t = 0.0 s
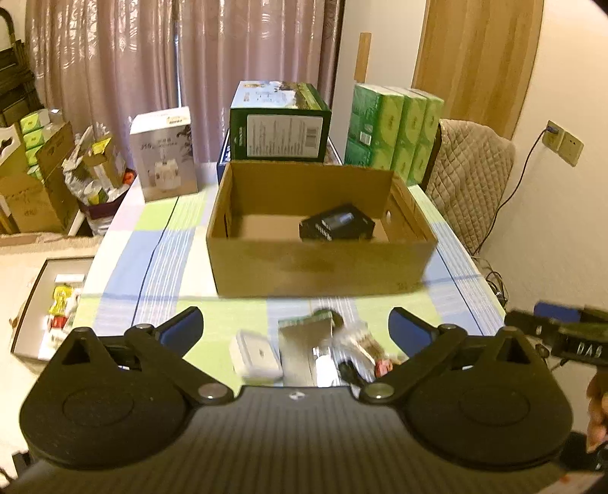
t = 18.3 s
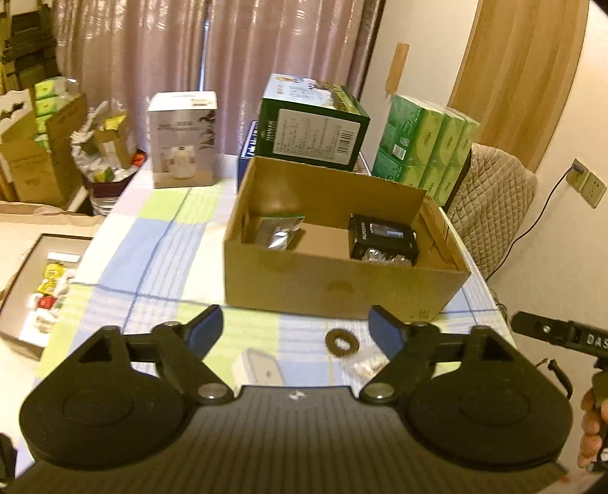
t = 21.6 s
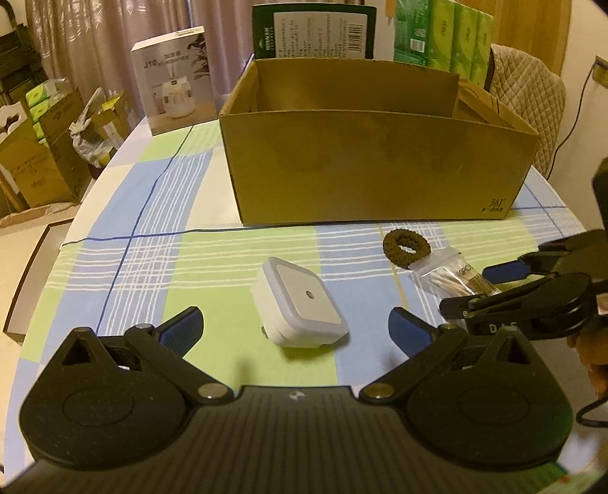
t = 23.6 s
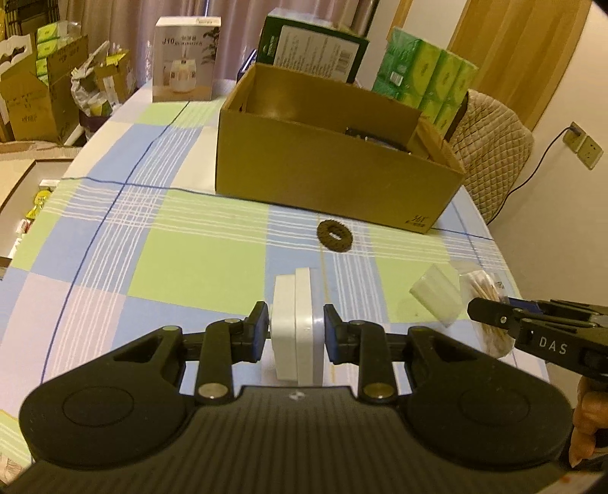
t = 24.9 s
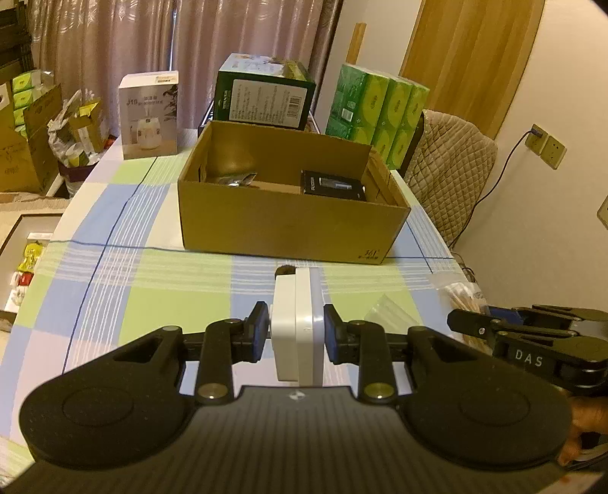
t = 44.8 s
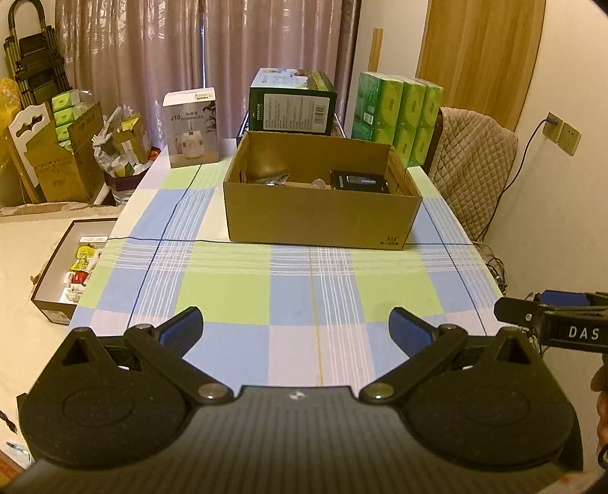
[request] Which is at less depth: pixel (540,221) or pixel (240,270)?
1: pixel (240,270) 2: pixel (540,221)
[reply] 1
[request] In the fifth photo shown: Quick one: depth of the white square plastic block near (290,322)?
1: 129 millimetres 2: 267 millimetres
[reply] 1
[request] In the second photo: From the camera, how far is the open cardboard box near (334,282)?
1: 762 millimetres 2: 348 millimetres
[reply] 2
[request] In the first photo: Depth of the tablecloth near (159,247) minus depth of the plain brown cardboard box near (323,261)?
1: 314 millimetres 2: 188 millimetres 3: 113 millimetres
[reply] 3
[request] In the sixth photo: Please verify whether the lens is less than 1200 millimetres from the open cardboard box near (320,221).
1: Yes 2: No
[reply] 1
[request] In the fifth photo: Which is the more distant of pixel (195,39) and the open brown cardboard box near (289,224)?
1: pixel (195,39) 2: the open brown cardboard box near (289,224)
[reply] 1
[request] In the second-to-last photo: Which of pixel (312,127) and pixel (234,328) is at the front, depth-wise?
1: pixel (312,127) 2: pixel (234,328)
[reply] 2
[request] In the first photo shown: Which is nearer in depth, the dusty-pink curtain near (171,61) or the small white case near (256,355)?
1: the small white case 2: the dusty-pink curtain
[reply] 1
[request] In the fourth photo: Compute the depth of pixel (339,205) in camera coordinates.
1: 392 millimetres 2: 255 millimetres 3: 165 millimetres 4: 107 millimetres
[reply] 1
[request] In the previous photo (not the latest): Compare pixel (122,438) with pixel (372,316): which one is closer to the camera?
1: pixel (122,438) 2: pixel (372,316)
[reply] 1
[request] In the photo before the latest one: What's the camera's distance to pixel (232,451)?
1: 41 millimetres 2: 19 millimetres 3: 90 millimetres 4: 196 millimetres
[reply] 1
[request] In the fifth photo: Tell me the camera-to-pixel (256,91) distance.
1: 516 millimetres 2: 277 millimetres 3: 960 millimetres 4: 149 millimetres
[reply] 1
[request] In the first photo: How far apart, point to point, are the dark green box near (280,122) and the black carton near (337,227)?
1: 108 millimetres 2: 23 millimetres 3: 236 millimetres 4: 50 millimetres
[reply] 3
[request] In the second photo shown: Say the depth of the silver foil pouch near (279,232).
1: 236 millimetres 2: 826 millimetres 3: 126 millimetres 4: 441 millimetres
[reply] 4
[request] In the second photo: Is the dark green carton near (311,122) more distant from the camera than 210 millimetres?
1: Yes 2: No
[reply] 1
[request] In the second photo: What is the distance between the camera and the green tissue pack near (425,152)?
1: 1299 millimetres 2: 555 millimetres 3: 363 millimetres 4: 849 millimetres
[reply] 2
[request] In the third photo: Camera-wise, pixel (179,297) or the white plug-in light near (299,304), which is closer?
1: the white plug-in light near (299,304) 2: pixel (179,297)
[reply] 1
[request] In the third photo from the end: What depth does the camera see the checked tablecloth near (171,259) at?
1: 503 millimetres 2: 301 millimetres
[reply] 2
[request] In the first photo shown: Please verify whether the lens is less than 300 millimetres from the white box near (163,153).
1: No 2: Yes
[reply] 1
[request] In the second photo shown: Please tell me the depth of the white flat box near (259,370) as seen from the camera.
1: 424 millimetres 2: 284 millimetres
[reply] 2
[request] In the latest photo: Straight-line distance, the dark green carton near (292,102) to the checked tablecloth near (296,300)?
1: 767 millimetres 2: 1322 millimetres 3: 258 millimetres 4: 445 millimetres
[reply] 4
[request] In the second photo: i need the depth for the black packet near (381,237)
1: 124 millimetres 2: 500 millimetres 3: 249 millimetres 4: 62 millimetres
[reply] 2
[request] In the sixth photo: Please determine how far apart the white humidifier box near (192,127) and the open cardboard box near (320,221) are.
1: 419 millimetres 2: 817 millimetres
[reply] 1
